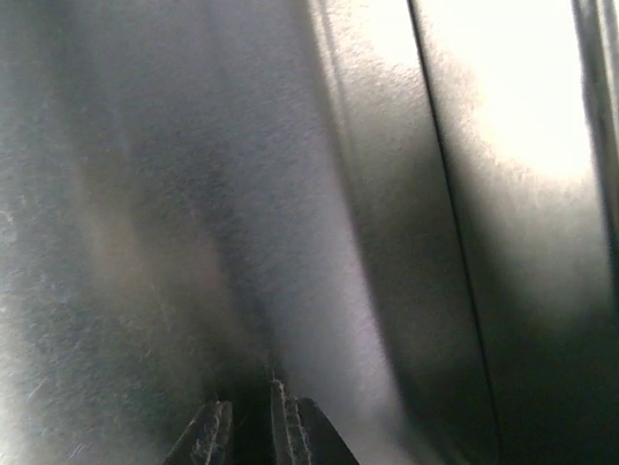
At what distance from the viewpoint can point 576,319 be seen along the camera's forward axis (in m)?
0.088

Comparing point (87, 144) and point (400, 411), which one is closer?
point (87, 144)

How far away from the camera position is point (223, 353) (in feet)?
0.324

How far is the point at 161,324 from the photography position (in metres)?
0.094

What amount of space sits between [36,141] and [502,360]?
0.103m

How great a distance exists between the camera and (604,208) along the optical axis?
0.255 feet

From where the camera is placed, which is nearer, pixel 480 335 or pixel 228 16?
pixel 228 16

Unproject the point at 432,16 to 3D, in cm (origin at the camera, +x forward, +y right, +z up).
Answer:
(9.9, 2.3, 4.1)

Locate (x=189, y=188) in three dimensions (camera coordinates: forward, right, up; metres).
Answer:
(0.095, -0.023, 0.008)

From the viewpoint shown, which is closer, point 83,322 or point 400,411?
point 83,322

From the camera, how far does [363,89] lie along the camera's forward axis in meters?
0.103

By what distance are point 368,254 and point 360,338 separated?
0.060 ft

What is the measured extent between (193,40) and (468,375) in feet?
0.303

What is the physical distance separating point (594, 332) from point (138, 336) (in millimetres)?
80

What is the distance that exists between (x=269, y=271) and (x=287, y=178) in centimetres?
1.9

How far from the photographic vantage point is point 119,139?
90 mm

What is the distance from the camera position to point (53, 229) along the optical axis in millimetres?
87

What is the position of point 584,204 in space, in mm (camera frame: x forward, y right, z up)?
(81, 42, 4)

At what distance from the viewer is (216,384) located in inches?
3.88

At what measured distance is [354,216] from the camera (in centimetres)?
10.5
